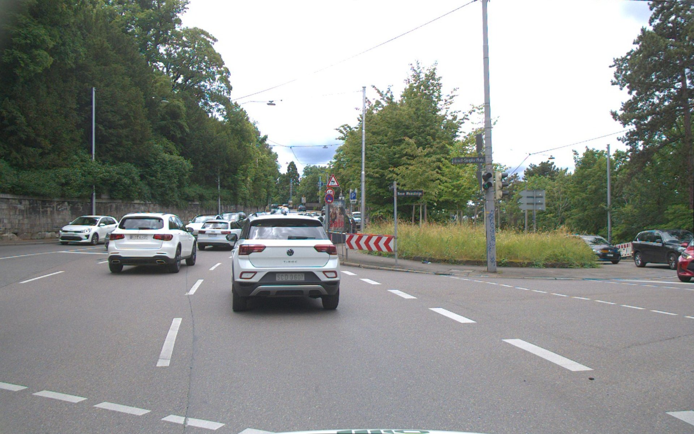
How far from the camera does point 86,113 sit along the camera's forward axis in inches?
1525

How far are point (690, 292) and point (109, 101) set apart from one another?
3539 cm

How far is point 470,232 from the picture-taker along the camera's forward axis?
24.5m

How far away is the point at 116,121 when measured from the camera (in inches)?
1509

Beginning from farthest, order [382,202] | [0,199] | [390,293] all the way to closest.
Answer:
[382,202]
[0,199]
[390,293]

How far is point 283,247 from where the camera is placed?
8.74 meters

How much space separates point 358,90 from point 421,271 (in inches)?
754

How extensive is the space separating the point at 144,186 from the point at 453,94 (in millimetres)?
23303

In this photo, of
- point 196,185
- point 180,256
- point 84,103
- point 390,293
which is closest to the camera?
point 390,293

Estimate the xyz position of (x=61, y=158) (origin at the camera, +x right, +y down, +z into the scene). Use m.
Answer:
(-17.44, -3.15, 35.00)

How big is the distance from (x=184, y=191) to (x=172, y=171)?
387cm

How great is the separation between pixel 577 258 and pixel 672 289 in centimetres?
831

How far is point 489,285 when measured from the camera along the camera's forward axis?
1435 cm

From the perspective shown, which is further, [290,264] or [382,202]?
[382,202]

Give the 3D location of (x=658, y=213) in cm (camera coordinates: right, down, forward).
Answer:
(2191, 1, 4190)

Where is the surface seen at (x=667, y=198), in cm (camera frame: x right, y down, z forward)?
(2194, -98, 4064)

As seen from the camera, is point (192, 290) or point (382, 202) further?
point (382, 202)

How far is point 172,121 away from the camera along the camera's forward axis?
5285cm

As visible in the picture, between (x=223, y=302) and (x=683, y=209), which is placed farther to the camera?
(x=683, y=209)

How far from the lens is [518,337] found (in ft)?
24.6

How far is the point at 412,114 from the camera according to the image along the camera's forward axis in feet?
125

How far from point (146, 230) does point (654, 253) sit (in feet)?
75.4

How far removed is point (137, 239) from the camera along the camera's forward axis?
15.3 meters
